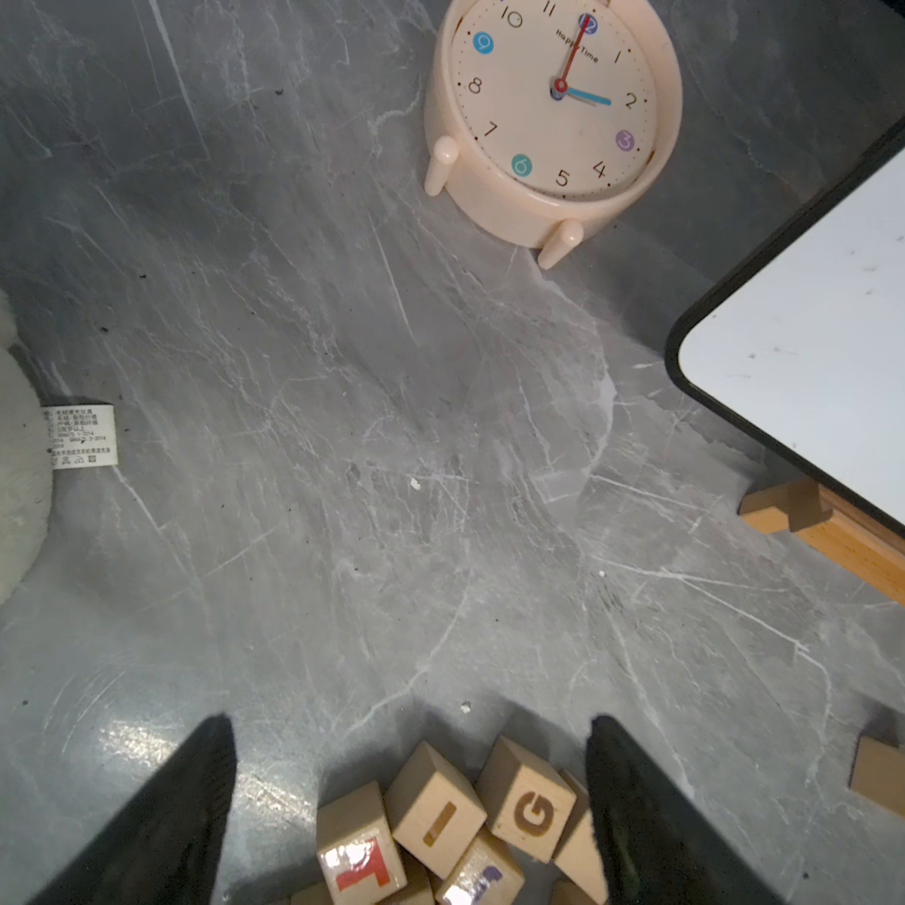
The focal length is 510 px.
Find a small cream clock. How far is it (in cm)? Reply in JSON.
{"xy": [556, 89], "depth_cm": 24.0}
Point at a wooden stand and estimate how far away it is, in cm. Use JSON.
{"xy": [802, 507], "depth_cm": 23.4}
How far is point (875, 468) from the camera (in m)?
0.215
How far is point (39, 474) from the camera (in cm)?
19.7
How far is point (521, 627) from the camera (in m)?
0.252
